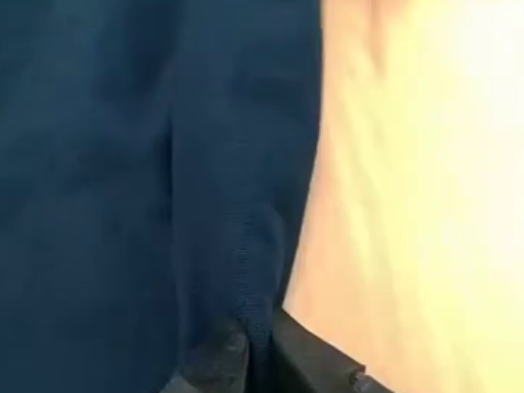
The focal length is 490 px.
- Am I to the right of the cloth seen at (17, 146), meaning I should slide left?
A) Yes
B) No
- A
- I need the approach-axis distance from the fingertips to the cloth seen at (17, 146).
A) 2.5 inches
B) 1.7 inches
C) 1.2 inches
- B
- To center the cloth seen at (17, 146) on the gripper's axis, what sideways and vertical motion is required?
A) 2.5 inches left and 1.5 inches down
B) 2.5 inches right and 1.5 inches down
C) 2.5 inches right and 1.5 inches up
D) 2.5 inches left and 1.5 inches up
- D
